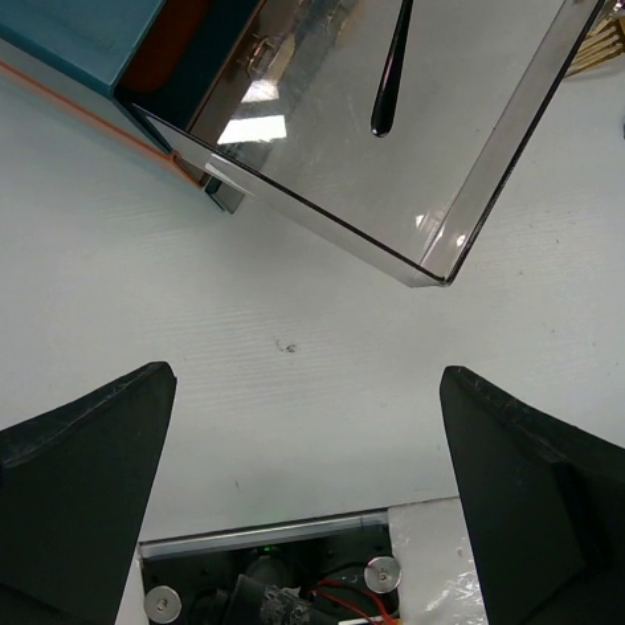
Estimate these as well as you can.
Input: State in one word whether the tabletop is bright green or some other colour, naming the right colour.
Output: White
Input: If the gripper were to line up with the spot at <392, 69>, would it shift left or right?
Output: Right
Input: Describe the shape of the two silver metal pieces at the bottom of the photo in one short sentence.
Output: They are round and flat, like small discs.
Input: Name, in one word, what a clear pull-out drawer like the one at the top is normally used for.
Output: Storage
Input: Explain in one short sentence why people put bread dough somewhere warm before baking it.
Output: Warmth helps the yeast make the dough rise.
